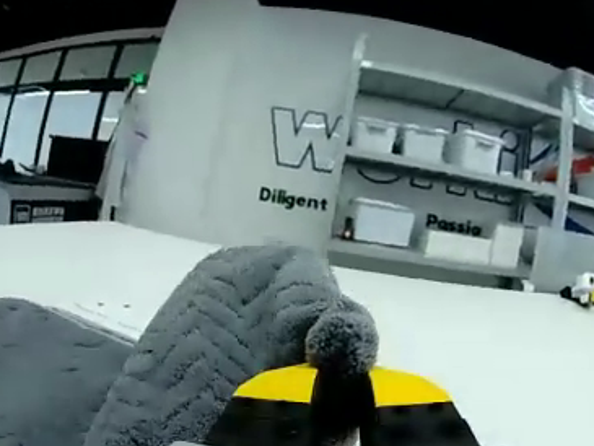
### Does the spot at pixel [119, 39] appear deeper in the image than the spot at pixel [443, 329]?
yes

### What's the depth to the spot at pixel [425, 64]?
The z-distance from the camera to the spot at pixel [425, 64] is 2.47 meters.

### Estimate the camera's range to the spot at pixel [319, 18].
The spot at pixel [319, 18] has a depth from the camera of 2.55 meters.

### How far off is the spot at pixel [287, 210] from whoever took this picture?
The depth of the spot at pixel [287, 210] is 2.62 meters.

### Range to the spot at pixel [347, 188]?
From the viewpoint of this photo, the spot at pixel [347, 188] is 2.55 meters away.

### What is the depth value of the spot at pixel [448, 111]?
From the lens, the spot at pixel [448, 111] is about 2.44 meters away.

